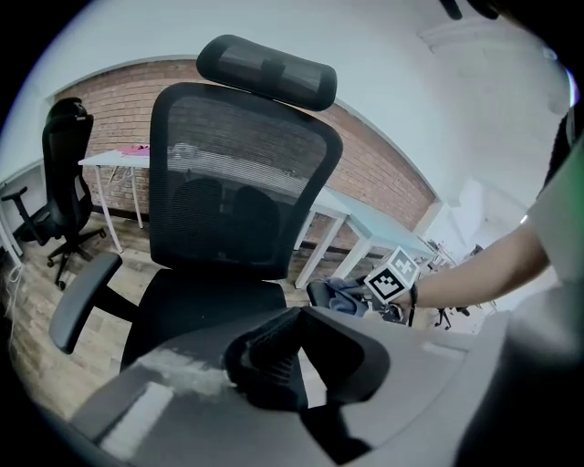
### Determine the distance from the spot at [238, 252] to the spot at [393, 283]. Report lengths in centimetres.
38.6 cm.

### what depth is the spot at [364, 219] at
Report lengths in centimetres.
73.1 cm.

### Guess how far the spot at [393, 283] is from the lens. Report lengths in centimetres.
21.2 cm.

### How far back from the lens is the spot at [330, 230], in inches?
31.2 in.

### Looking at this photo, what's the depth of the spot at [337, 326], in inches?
2.9 in.

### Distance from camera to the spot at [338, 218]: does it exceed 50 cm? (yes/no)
Yes.

